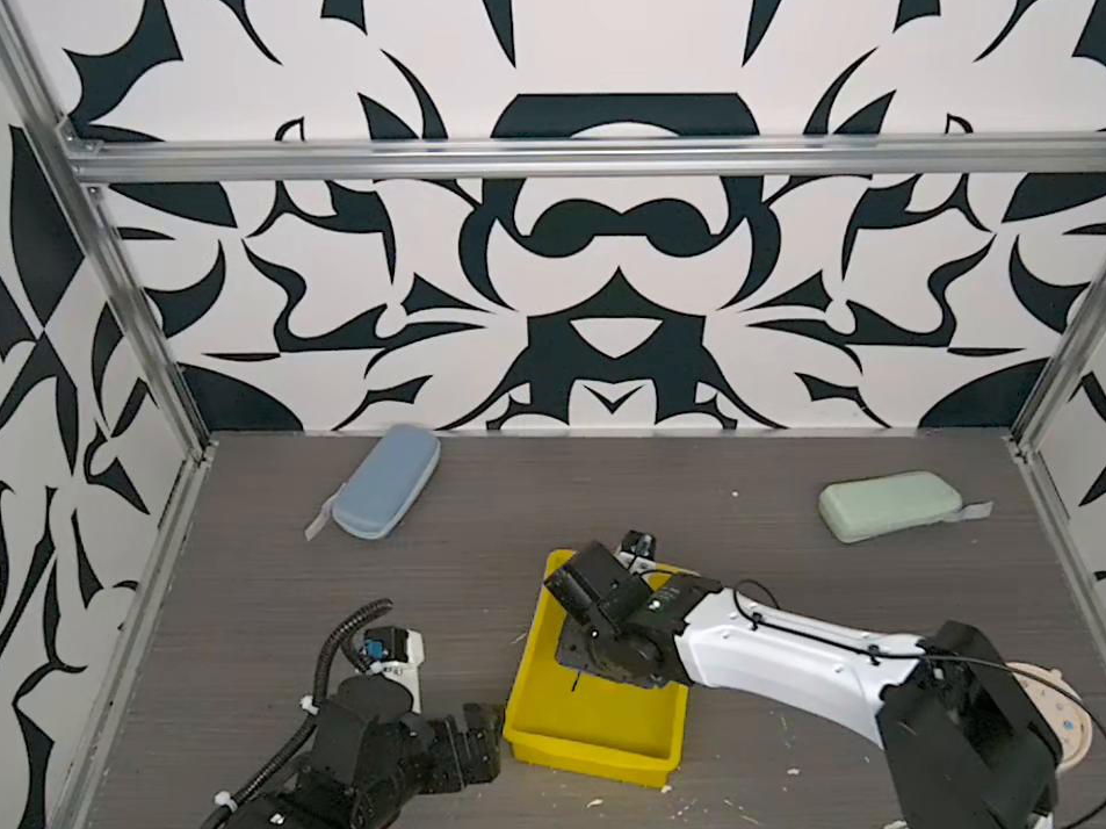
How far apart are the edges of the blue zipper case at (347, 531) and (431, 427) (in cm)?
18.7
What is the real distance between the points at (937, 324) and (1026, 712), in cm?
73.6
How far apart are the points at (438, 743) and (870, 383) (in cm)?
80.3
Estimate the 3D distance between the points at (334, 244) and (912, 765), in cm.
86.2
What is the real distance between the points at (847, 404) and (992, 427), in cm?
22.3
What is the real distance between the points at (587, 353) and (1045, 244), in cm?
57.1
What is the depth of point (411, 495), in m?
1.14
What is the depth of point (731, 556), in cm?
115.4
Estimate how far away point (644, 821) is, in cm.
89.1
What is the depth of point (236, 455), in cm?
123.1
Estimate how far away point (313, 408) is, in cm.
124.7
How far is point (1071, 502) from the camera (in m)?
1.18
